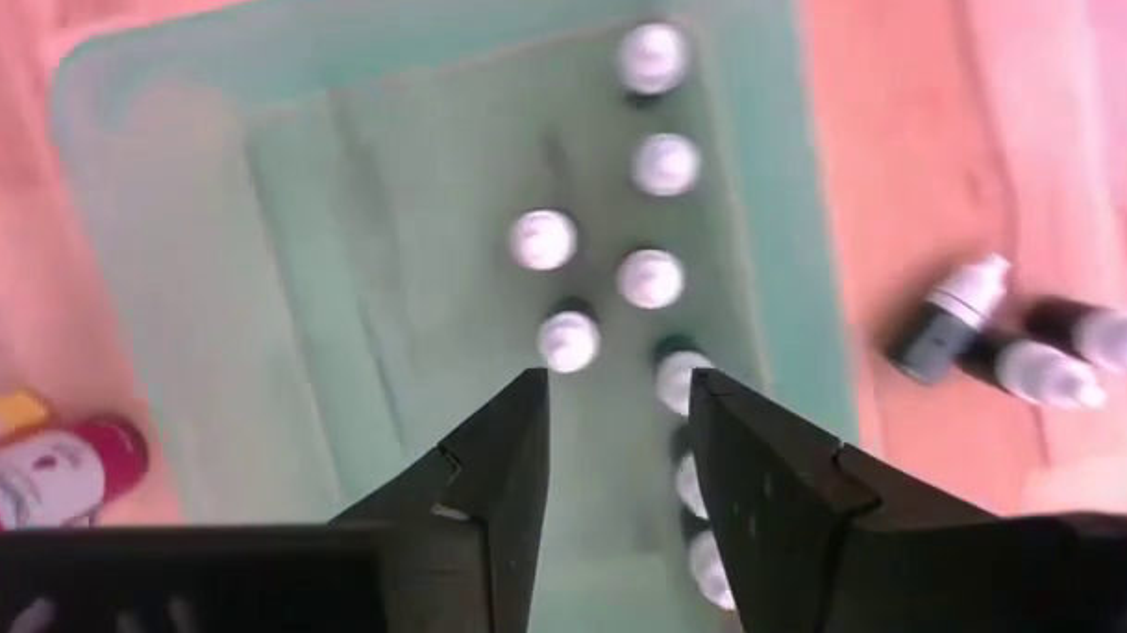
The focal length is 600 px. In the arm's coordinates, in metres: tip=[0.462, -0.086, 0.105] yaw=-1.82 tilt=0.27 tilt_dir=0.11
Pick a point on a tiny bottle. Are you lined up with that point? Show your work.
Tiny bottle: pixel (1015, 363)
Where the gripper would land: (632, 316)
Error right in the picture ≈ 0.118 m
Error up in the picture ≈ -0.011 m
Picture right, in the arm's axes = (cos(yaw), sin(yaw)) = (cos(-1.82), sin(-1.82)) = (-0.247, -0.969)
Picture up, in the arm's axes = (-sin(yaw), cos(yaw)) = (0.969, -0.247)
Move = error right · picture right + error up · picture up = 0.118 · (-0.247, -0.969) + (-0.011) · (0.969, -0.247) = (-0.040, -0.112) m
Target = tip + move = (0.462, -0.086) + (-0.040, -0.112) = (0.422, -0.198) m
Length of the move = √((-0.040)² + (-0.112)²) = 0.119 m
Lined up (within 0.02 m)? 0.119 ≥ 0.02, so no
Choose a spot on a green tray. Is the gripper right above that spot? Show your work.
Green tray: pixel (315, 136)
Where the gripper would land: (632, 316)
Error right in the picture ≈ -0.113 m
Error up in the picture ≈ 0.064 m
Picture right, in the arm's axes = (cos(yaw), sin(yaw)) = (cos(-1.82), sin(-1.82)) = (-0.247, -0.969)
Picture up, in the arm's axes = (-sin(yaw), cos(yaw)) = (0.969, -0.247)
Move = error right · picture right + error up · picture up = -0.113 · (-0.247, -0.969) + 0.064 · (0.969, -0.247) = (0.090, 0.094) m
Target = tip + move = (0.462, -0.086) + (0.090, 0.094) = (0.552, 0.008) m
Length of the move = √(0.090² + 0.094²) = 0.130 m
Lined up (within 0.02 m)? 0.130 ≥ 0.02, so no
